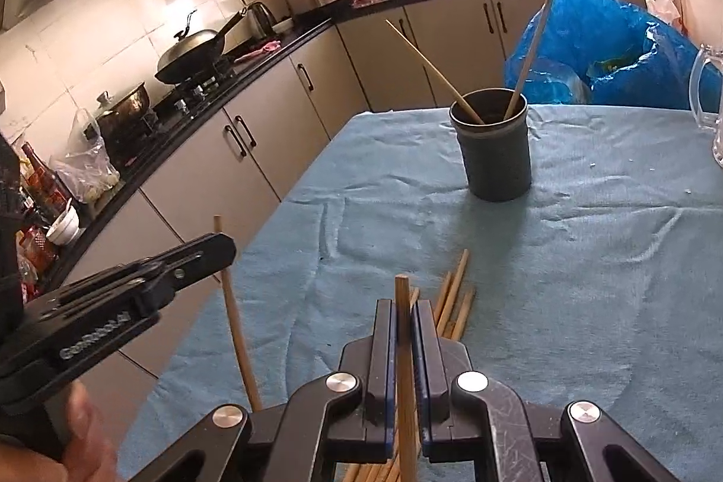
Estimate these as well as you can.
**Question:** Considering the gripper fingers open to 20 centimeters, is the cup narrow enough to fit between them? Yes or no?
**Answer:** yes

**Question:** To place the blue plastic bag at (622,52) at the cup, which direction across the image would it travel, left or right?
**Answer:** left

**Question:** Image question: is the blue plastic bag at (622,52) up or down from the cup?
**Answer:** up

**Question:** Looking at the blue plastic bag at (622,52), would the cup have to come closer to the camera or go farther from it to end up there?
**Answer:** farther

